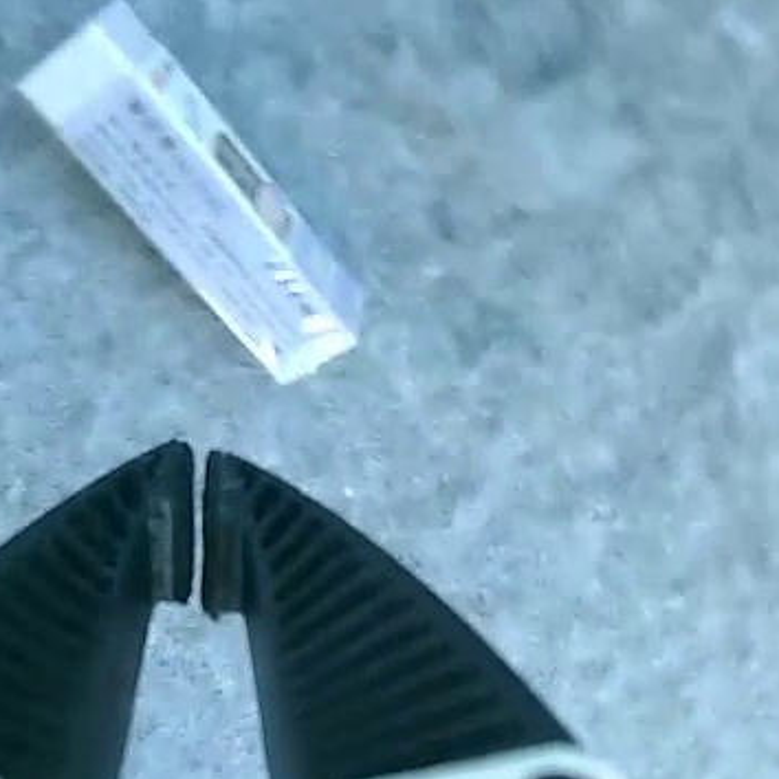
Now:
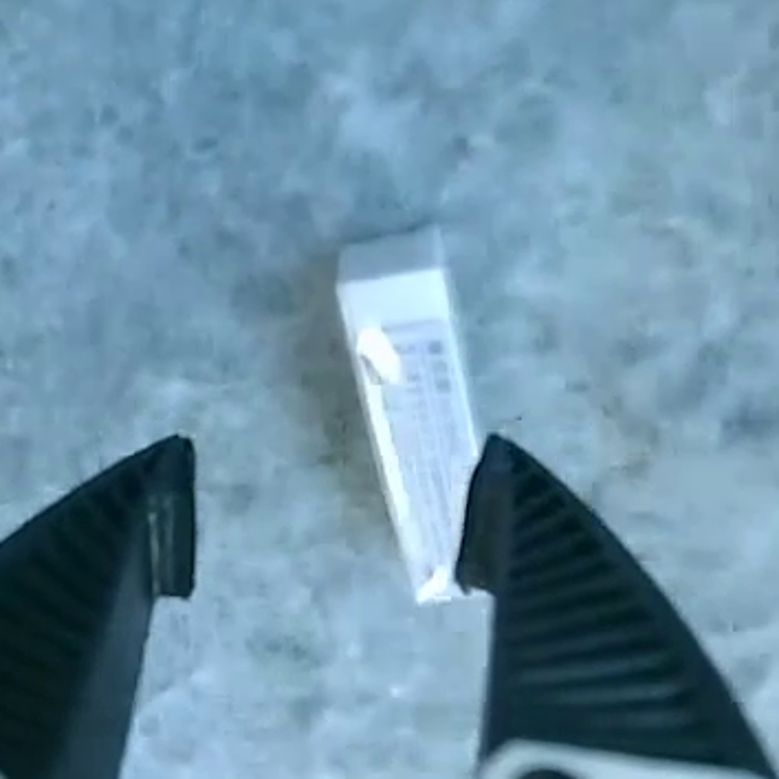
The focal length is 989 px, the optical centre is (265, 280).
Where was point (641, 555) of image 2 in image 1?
[520, 257]
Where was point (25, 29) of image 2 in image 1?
out of view
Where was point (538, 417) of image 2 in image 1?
[333, 151]
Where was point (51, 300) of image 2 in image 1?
out of view
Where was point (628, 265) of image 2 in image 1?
out of view
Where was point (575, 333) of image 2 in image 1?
[319, 47]
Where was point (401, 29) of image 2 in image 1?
out of view
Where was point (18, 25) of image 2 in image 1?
out of view
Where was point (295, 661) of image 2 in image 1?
hidden
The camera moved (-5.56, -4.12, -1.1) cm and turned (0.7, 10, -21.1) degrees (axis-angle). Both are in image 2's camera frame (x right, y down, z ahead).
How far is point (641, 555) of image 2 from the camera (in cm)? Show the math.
Match in image 1: (520, 257)
Lens distortion: small
Without the rotation = (520, 257) rotated by (-0.7, -10, 21.1) degrees = (335, 329)
Disparity in x = 335 − 641 = -306 px
Pixels from centre = 335 − 265 = 70 px
Depth = (focal length × move right − pixels from centre × move ahead) ÷ disparity = (989 × (-5.56) − 70 × (-1.1)) ÷ (-306) = (-5498.84 − (-77)) ÷ (-306) = -5421.84 ÷ (-306) = 17.7 cm
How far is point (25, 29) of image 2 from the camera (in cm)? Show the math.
Match in image 1: out of view, so can't triangulate
Estimated depth ≈ 14.2 cm
